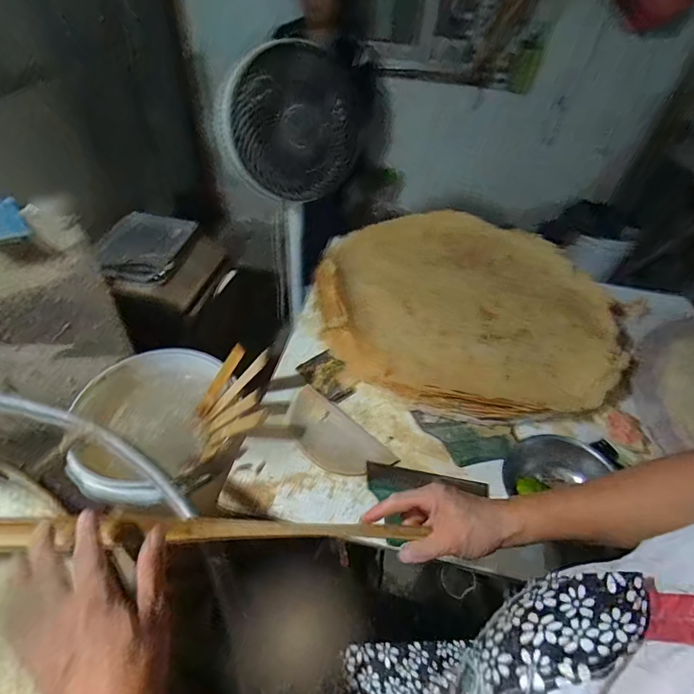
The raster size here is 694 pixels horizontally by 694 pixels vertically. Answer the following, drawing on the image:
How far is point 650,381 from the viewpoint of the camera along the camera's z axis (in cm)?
81.9

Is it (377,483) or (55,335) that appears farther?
(55,335)

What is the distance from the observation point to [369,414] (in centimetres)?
74.9

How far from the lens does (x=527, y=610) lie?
0.245m

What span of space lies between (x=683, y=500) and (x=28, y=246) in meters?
0.902

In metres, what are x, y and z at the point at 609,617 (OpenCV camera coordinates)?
(0.134, 0.139, 0.210)

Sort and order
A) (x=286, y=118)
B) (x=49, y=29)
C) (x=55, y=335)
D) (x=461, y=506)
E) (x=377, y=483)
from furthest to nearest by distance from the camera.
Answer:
1. (x=49, y=29)
2. (x=286, y=118)
3. (x=55, y=335)
4. (x=377, y=483)
5. (x=461, y=506)

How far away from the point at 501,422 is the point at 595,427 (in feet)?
0.581

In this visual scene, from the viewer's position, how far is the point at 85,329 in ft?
2.573

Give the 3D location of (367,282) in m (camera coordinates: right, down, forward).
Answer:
(0.047, -0.148, 0.934)

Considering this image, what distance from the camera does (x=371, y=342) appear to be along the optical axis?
802mm

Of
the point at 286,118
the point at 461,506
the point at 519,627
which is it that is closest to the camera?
the point at 519,627

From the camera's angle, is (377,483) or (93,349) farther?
(93,349)

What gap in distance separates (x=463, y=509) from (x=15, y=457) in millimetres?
900

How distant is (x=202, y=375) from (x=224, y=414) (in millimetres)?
137

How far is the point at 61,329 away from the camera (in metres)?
0.758

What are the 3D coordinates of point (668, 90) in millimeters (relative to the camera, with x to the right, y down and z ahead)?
(1325, -1059, 1691)

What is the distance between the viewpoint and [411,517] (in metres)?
0.450

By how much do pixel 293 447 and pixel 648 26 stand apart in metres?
1.989

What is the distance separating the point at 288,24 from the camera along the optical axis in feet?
5.859

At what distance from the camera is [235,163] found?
33.81 inches

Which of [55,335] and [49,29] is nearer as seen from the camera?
[55,335]

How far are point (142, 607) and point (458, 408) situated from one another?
555 mm
